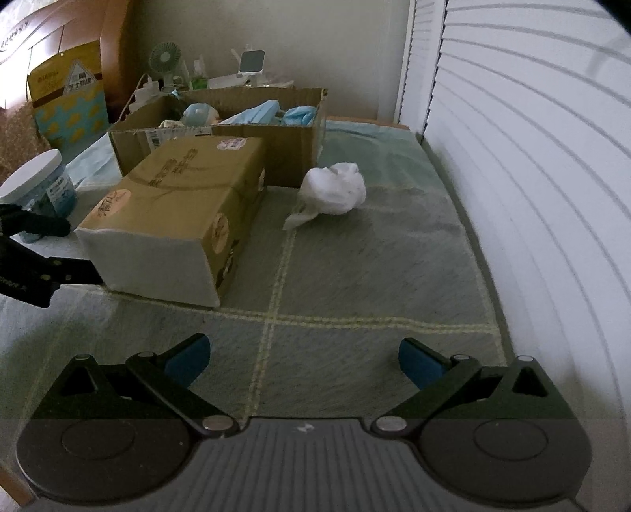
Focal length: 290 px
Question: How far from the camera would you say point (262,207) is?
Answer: 24.5 cm

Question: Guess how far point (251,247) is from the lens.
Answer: 21.3 cm

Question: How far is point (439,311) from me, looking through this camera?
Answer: 17.7 cm

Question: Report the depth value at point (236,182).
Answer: 17.3 cm

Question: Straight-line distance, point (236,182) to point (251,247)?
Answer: 5.5 cm

